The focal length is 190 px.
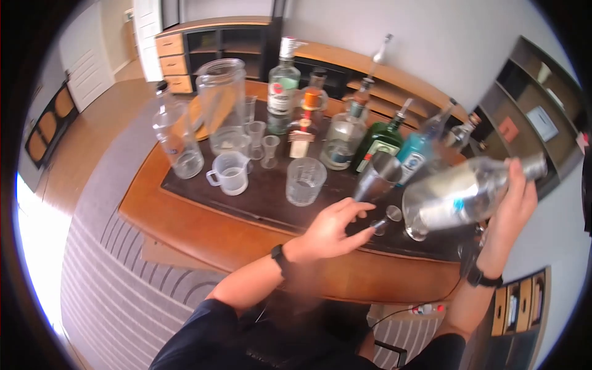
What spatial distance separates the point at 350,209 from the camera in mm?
306

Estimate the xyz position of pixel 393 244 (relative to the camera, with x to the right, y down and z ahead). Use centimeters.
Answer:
(22.0, 14.6, 43.8)

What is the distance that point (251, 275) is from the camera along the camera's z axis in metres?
0.305

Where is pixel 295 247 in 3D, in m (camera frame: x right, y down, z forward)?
(-0.022, 0.102, 0.312)

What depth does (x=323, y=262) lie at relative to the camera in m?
0.420

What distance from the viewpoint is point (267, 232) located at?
0.419 metres

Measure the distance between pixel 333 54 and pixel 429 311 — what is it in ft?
5.984

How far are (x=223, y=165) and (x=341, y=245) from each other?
0.332 m

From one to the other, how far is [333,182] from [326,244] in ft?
0.863

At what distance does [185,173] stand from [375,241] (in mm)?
525

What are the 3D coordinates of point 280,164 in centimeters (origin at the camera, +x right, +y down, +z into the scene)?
(-7.5, -6.3, 52.2)

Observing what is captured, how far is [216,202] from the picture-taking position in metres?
0.430

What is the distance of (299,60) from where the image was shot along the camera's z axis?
1.123 meters

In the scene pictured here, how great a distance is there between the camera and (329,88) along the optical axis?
4.321ft

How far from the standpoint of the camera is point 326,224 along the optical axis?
0.983ft

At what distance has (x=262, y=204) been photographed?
17.78 inches
